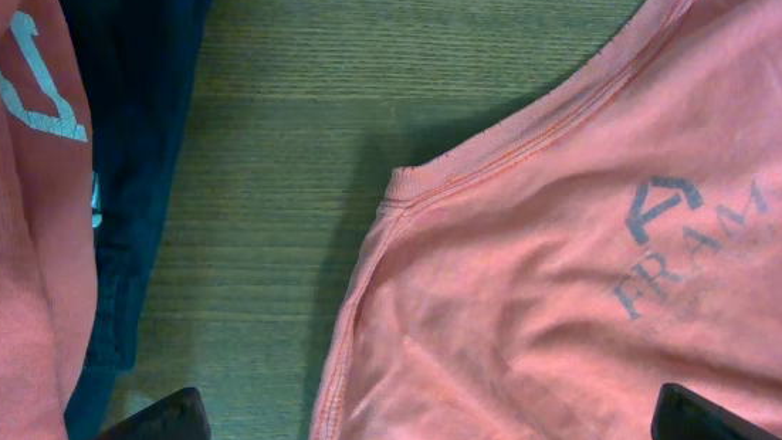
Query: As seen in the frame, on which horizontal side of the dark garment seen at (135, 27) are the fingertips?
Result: right
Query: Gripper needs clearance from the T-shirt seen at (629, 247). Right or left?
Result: left
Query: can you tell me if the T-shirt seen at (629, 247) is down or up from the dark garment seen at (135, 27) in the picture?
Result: down
